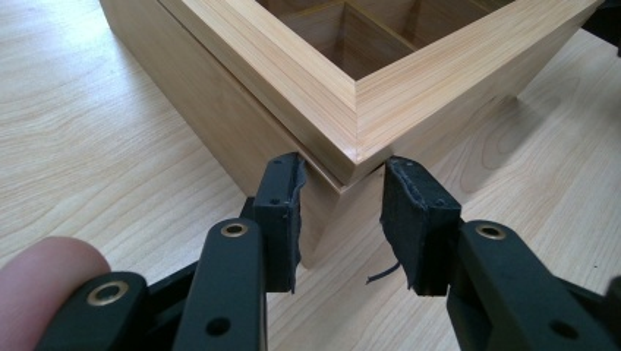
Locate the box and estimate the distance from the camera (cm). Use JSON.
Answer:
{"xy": [293, 66], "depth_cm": 9.7}

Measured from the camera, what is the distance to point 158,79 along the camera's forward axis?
0.197m

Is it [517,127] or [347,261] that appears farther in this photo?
[517,127]

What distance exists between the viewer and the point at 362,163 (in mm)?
82

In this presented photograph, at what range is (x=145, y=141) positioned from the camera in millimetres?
184

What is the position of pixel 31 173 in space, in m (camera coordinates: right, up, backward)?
(-0.144, 0.001, -0.162)

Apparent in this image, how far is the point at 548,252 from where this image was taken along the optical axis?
0.606ft

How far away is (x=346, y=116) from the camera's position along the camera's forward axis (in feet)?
0.288

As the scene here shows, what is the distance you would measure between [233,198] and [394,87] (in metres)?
0.108

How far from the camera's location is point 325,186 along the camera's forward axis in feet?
0.306

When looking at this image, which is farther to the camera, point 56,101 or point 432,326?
point 56,101

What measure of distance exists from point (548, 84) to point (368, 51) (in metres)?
0.220

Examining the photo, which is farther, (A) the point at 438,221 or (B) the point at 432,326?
(B) the point at 432,326

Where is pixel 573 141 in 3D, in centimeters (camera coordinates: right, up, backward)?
(20.3, 2.7, -24.4)

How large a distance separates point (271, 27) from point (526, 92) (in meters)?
0.258

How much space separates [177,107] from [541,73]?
314mm

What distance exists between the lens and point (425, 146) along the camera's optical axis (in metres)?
0.130

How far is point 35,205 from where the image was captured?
15.4 centimetres
